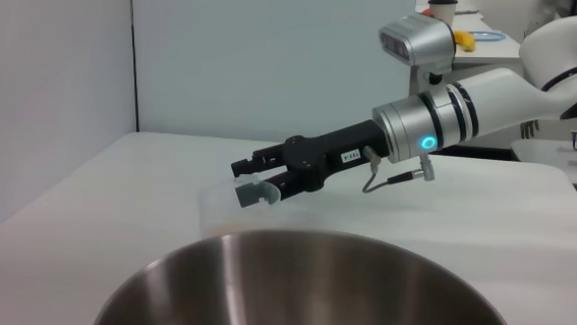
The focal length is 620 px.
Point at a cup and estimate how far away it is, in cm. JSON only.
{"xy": [442, 6], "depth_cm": 197.3}
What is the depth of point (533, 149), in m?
2.236
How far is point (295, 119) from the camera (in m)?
0.875
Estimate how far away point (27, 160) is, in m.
0.676
